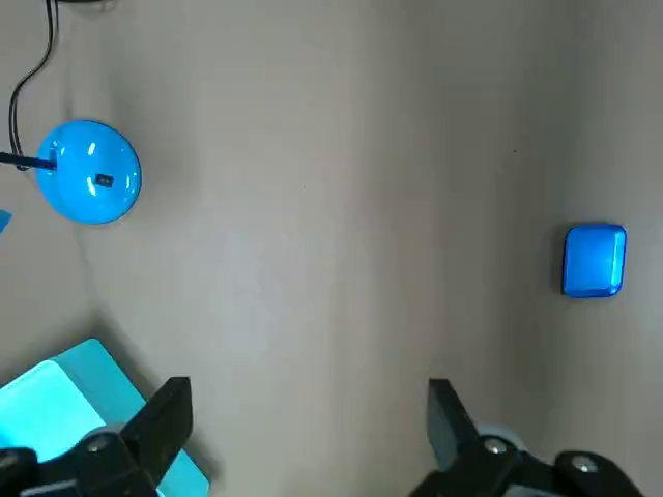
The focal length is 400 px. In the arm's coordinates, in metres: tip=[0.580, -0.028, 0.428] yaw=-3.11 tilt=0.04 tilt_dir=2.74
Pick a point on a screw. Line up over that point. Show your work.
Screw: pixel (583, 463)
Where the gripper would land: (321, 246)
Error right in the image ≈ 0.062 m
Error up in the image ≈ 0.014 m (measured parallel to the ground, though from here the point appears below the landing spot)
Image right, in the arm's axes = (cos(yaw), sin(yaw)) = (cos(-3.11), sin(-3.11)) = (-1.000, -0.032)
Image up, in the arm's axes = (-sin(yaw), cos(yaw)) = (0.032, -1.000)
Move = error right × image right + error up × image up = 0.062 × (-1.000, -0.032) + 0.014 × (0.032, -1.000) = (-0.062, -0.016) m
New position = tip + move = (0.580, -0.028) + (-0.062, -0.016) = (0.518, -0.044) m
Length of the move = √((-0.062)² + (-0.016)²) = 0.064 m
Lined up already (within 0.02 m)? 0.064 ≥ 0.02, so no
